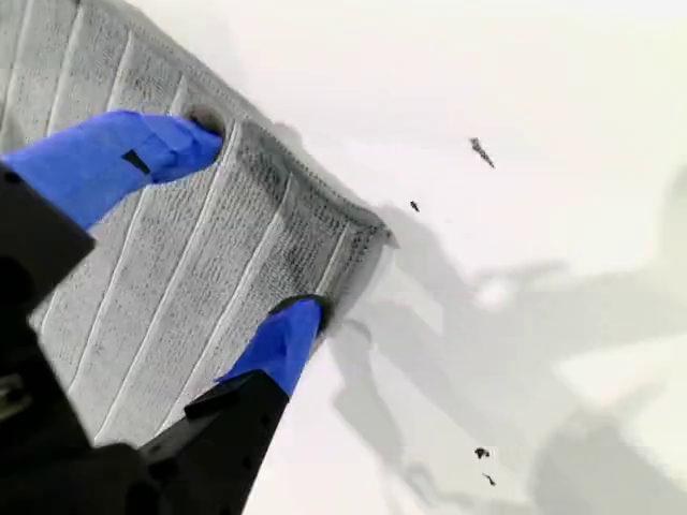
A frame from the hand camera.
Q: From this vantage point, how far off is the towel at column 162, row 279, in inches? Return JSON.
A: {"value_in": 7.3}
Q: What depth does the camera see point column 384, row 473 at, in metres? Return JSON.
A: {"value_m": 0.170}
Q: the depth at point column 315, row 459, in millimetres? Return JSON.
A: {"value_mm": 185}
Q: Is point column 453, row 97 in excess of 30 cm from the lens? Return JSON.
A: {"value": false}
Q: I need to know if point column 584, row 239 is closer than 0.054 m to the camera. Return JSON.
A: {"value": false}
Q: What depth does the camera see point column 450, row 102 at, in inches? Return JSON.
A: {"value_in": 5.3}
